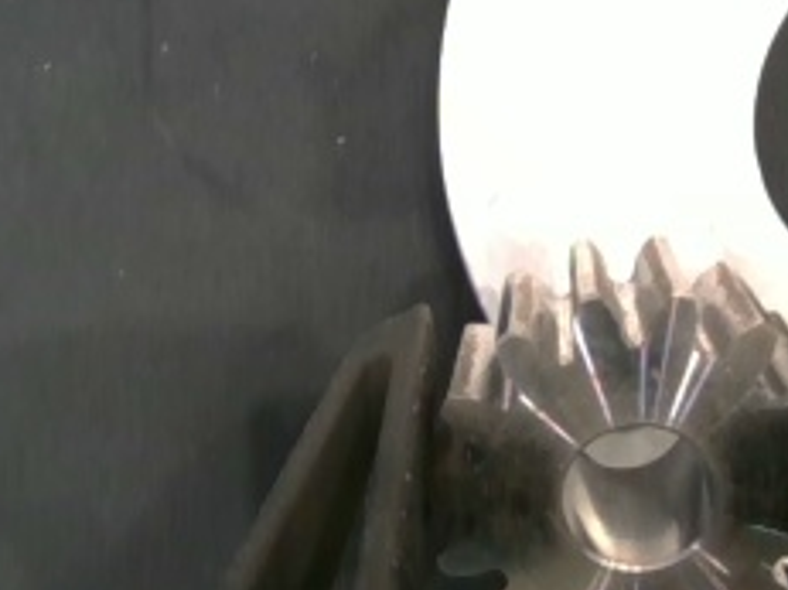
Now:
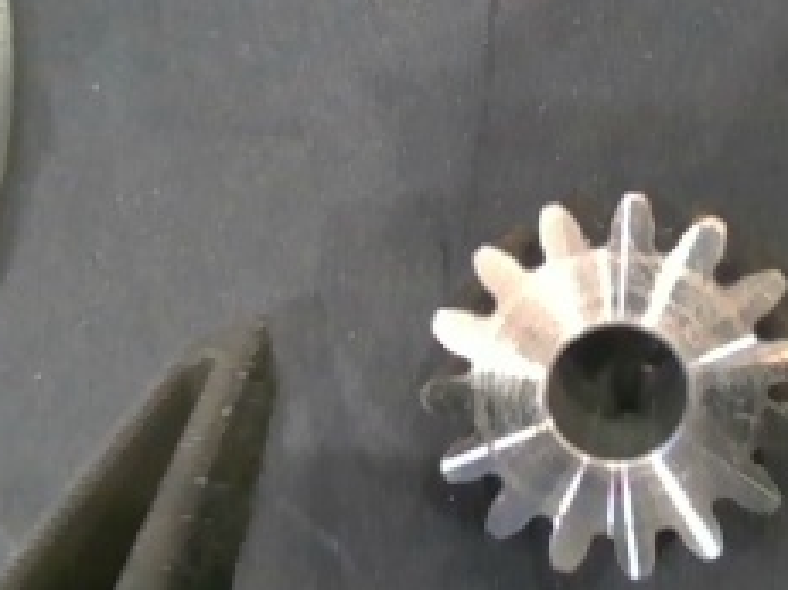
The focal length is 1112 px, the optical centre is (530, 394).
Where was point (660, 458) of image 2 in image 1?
moved
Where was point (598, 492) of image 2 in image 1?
moved
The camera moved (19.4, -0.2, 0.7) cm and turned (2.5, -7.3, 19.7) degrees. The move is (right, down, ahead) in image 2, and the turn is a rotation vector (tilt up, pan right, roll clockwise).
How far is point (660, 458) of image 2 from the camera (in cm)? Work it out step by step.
Match in image 1: it moved, so can't triangulate
Depth ≈ 11.9 cm
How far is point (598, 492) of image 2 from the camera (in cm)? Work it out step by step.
Match in image 1: it moved, so can't triangulate
Depth ≈ 12.1 cm
